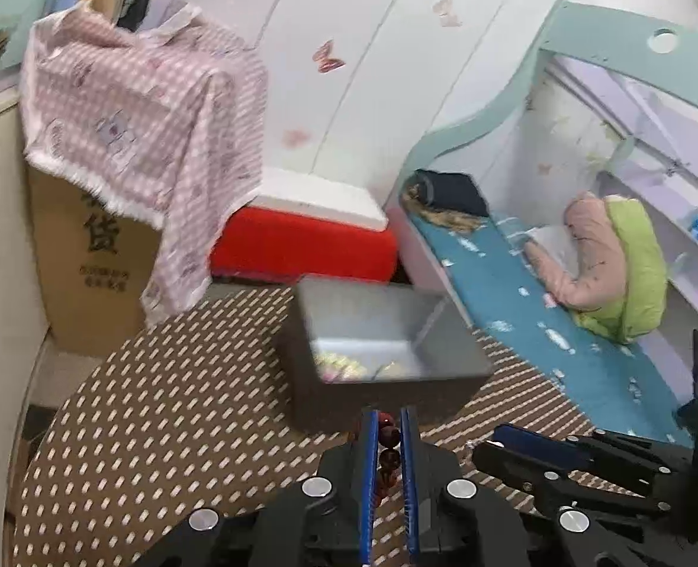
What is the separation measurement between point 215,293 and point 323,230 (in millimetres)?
463

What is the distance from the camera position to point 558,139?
5.194ft

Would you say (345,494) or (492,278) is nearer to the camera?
(345,494)

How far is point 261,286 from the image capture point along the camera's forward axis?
1420 millimetres

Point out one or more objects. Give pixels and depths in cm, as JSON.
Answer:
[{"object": "cardboard carton", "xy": [88, 260], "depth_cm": 75.0}]

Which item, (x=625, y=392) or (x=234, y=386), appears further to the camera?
(x=625, y=392)

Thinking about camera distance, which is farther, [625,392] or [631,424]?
[625,392]

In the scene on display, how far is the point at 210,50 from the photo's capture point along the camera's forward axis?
88.3cm

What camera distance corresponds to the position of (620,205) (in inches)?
50.18

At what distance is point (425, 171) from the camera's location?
58.65 inches

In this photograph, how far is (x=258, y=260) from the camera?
1.321 meters

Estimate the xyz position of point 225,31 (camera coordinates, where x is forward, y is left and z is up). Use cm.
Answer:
(95.4, 43.0, 84.1)

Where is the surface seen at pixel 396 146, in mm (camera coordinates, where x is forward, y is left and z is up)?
(1530, -195, 609)

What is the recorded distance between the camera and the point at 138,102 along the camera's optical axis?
0.544 m

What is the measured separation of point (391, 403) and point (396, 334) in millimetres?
113

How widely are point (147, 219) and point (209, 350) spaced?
19.80 inches

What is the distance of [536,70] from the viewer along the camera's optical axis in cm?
131.3

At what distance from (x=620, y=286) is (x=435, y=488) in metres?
1.545
